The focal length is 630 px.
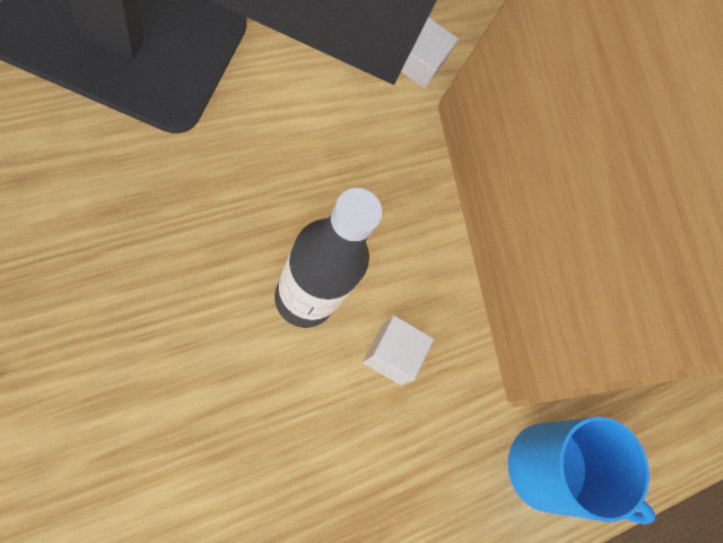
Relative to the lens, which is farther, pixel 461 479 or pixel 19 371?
pixel 461 479

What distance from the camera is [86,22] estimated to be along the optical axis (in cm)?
59.6

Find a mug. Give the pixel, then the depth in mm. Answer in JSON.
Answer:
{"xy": [590, 470], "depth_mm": 617}

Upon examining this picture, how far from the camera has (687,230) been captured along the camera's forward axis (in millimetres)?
382

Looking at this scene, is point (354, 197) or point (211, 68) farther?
point (211, 68)

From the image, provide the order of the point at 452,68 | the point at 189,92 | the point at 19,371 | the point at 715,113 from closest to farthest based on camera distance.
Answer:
1. the point at 715,113
2. the point at 19,371
3. the point at 189,92
4. the point at 452,68

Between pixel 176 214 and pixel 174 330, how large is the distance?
11.4cm

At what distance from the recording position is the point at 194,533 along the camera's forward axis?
0.532 meters

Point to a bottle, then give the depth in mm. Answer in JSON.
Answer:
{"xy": [328, 260], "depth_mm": 446}

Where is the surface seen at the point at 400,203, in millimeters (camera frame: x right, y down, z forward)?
(41, -73, 665)

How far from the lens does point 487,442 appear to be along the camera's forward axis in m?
0.613

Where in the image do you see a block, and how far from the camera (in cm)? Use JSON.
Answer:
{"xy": [398, 351], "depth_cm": 57.2}

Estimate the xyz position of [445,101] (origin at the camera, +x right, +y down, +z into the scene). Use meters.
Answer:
(0.093, -0.187, 0.689)

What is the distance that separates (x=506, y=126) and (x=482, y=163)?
2.30 inches

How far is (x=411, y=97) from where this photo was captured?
706 millimetres

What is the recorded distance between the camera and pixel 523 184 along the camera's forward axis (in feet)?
1.821

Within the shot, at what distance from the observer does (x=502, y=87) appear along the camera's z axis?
57.1 cm

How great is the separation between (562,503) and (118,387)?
0.397 m

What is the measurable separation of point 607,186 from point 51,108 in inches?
20.09

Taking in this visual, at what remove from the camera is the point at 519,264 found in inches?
22.75
